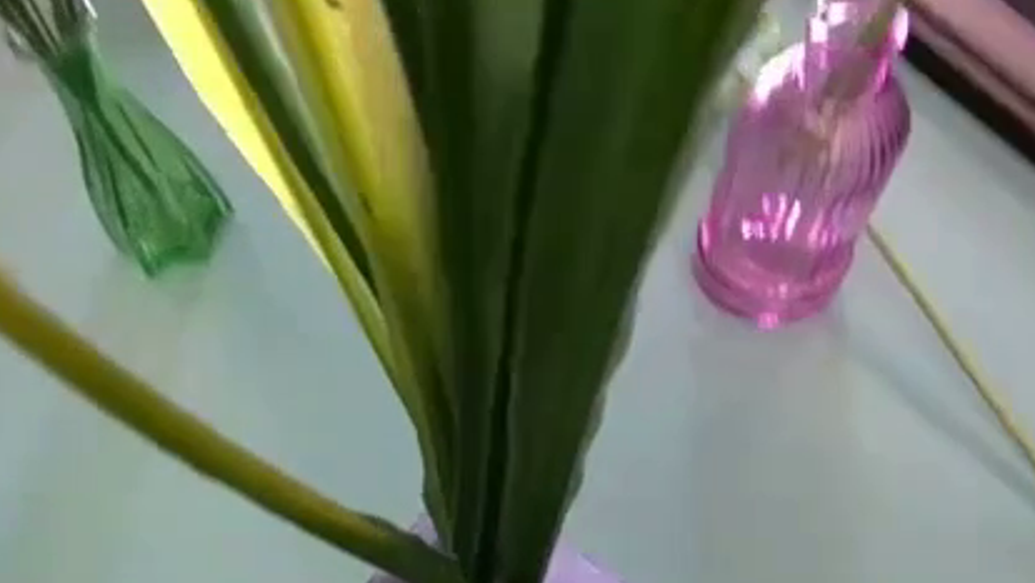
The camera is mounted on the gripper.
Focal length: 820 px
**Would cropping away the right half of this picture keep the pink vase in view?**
no

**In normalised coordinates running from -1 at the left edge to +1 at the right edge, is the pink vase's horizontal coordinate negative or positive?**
positive

